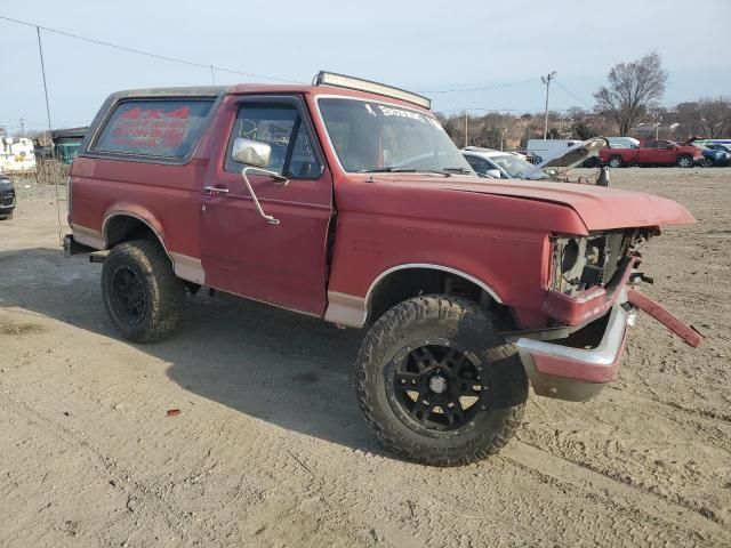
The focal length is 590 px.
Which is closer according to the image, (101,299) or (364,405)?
(364,405)

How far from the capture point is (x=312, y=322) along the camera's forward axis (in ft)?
18.7

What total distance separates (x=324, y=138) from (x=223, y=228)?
1047mm

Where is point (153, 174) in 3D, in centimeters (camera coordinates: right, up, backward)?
(-170, 80, -470)

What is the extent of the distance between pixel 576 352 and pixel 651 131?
250ft

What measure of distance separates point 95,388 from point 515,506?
2.98 meters

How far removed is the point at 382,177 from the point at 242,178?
39.4 inches

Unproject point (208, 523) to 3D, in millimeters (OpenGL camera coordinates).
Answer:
(-736, -1170, -2744)

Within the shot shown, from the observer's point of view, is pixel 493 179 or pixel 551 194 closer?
pixel 551 194

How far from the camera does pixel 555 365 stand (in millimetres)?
2785

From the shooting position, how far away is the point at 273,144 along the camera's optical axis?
407cm

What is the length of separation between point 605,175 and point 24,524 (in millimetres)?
5720

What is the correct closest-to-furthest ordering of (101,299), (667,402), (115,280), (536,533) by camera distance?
(536,533) < (667,402) < (115,280) < (101,299)

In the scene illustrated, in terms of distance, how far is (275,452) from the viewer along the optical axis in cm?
336

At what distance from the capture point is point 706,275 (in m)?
7.16

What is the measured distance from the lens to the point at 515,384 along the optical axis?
2.99 meters

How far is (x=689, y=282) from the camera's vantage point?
6883 millimetres

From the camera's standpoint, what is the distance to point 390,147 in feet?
13.7

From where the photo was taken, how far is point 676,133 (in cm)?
7212

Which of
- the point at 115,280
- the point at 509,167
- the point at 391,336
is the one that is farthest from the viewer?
the point at 509,167

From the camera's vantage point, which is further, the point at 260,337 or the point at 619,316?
the point at 260,337

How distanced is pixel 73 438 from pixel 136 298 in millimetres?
1751

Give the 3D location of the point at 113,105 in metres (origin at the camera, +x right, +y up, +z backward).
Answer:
(-2.33, 1.56, -5.43)
